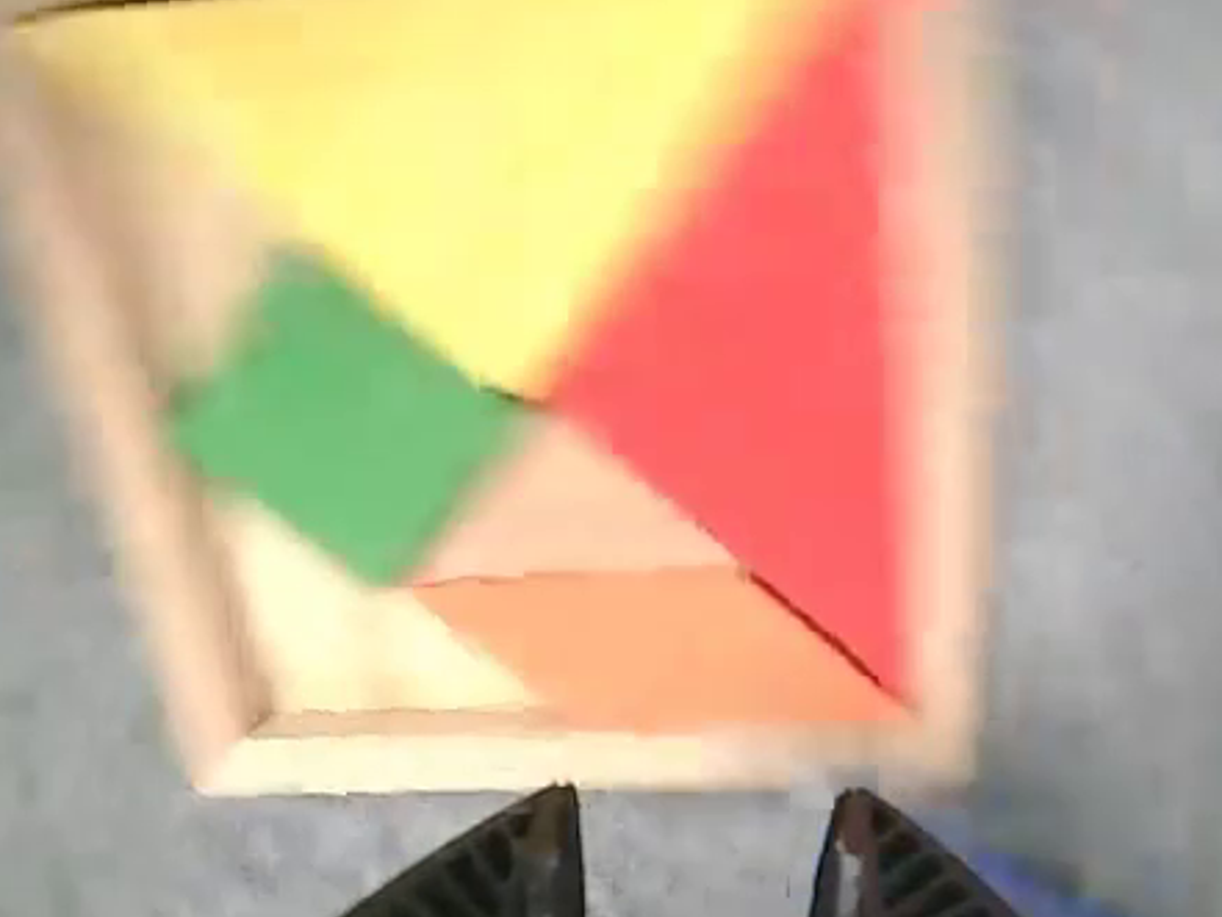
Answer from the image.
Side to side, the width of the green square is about 3.5 centimeters.
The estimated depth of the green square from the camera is 16.9 centimeters.
